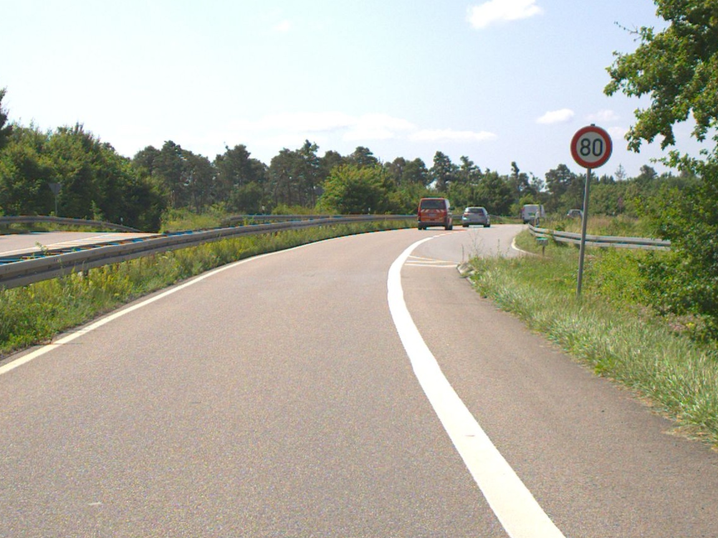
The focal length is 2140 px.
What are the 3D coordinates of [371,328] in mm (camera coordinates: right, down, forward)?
(144, 711, 25685)

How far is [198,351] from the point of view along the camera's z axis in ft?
69.7

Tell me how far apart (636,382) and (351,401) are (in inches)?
128

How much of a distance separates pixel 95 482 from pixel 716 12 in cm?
1269

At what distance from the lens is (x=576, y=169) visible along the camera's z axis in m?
29.9

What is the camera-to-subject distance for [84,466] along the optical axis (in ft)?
40.3

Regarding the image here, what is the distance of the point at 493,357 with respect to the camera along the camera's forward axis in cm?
2133

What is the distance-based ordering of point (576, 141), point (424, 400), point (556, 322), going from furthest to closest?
1. point (576, 141)
2. point (556, 322)
3. point (424, 400)

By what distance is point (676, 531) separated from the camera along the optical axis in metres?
10.1

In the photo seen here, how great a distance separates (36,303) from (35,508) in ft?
40.5

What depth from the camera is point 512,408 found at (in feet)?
52.7

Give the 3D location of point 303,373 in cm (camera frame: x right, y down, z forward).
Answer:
(-50, 92, 1892)

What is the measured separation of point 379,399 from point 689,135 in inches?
286

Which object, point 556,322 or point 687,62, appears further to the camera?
point 556,322

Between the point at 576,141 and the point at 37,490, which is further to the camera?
the point at 576,141

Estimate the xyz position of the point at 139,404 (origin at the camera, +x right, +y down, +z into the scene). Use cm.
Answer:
(-163, 100, 1583)

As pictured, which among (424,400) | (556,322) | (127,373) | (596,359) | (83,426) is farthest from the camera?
(556,322)

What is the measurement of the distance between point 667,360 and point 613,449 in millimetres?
4743

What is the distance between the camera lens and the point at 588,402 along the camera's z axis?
16.5m

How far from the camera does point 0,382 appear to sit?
1760cm

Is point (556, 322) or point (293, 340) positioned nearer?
point (293, 340)

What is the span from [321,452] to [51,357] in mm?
7370

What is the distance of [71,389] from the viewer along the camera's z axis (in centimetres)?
1681
